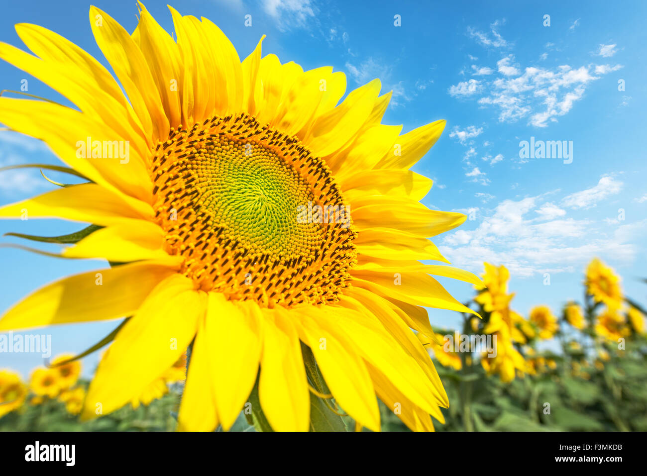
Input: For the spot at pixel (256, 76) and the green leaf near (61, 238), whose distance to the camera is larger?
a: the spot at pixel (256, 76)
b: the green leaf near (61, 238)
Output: a
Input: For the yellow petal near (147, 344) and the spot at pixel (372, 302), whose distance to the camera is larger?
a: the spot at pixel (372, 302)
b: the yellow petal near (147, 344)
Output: a
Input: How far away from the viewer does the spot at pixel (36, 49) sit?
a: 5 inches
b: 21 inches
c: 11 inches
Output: c
